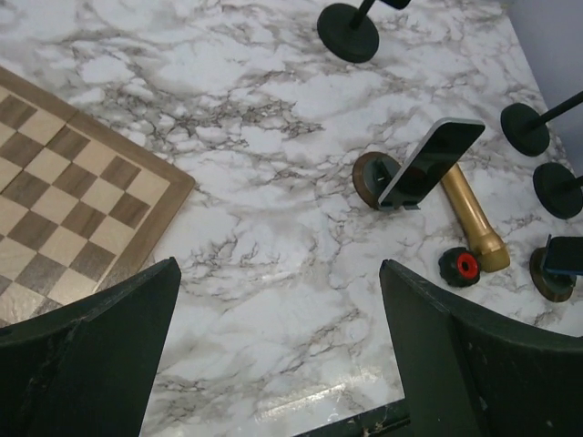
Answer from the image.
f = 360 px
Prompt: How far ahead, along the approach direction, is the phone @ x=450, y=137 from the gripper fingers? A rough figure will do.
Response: 244 millimetres

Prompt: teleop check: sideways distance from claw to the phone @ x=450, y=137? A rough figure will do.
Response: 180 millimetres to the right

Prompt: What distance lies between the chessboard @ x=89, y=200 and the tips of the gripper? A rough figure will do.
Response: 293 millimetres

